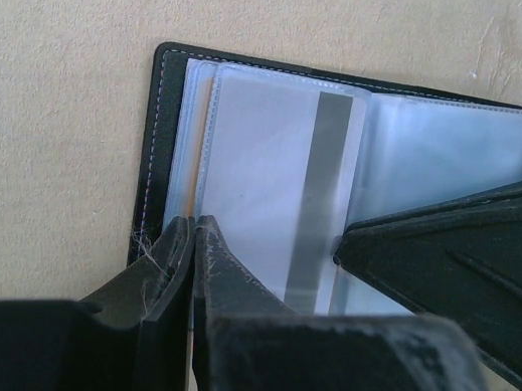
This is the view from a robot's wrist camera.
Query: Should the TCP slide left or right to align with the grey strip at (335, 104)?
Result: Right
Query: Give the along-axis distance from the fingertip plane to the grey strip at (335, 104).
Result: 1.5 in
